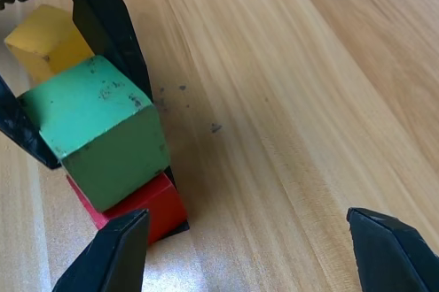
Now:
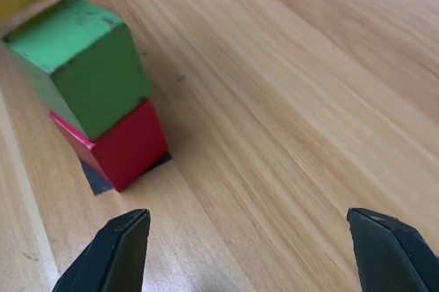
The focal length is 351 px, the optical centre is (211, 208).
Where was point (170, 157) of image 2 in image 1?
[187, 227]
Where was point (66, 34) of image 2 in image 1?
[86, 108]
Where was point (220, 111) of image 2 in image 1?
[250, 176]
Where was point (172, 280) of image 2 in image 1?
out of view
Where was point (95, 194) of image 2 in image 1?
hidden
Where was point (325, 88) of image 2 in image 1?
[371, 170]
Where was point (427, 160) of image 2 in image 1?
out of view
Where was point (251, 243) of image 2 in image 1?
out of view
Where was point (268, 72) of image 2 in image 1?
[312, 137]
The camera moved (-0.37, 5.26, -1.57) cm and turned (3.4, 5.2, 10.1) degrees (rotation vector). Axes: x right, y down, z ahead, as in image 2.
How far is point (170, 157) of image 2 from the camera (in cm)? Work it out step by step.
Match in image 1: (187, 227)
Lens distortion: small
Without the rotation = (187, 227) rotated by (-3.4, -5.2, -10.1) degrees = (160, 255)
Disparity in y = 255 − 157 = 98 px
Pixels from centre = 255 − 208 = 47 px
Depth = (focal length × move down − pixels from centre × move ahead) ÷ disparity = (351 × 5.26 − 47 × (-1.57)) ÷ 98 = (1846.26 − (-73.79)) ÷ 98 = 1920.05 ÷ 98 = 19.6 cm
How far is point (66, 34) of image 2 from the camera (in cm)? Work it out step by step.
Match in image 1: (86, 108)
Lens distortion: small
Without the rotation = (86, 108) rotated by (-3.4, -5.2, -10.1) degrees = (36, 153)
Disparity in y = 153 − 34 = 119 px
Pixels from centre = 153 − 208 = -55 px
Depth = (focal length × move down − pixels from centre × move ahead) ÷ disparity = (351 × 5.26 − (-55) × (-1.57)) ÷ 119 = (1846.26 − 86.35) ÷ 119 = 1759.91 ÷ 119 = 14.8 cm
